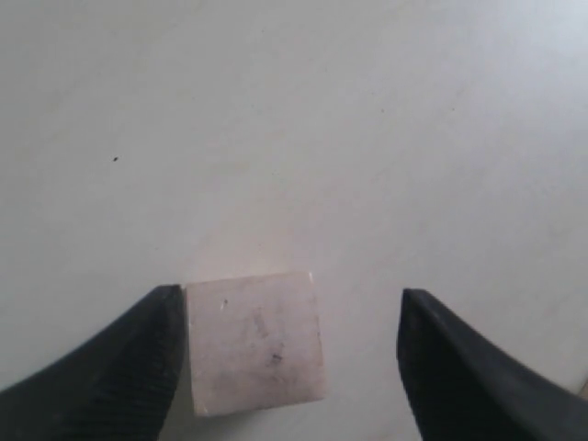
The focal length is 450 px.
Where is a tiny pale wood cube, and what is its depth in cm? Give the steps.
Location: (255, 351)
Endpoints: (246, 277), (261, 408)
Size in pixels = sqrt((261 - 246)^2 + (408 - 277)^2) = 132 px
Actual size: about 3.7 cm
Depth = focal length * actual size / size in pixels = 450 * 3.7 / 132 = 12.6 cm
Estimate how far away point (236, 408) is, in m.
0.130
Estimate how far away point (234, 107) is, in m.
0.195
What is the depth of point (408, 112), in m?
0.210
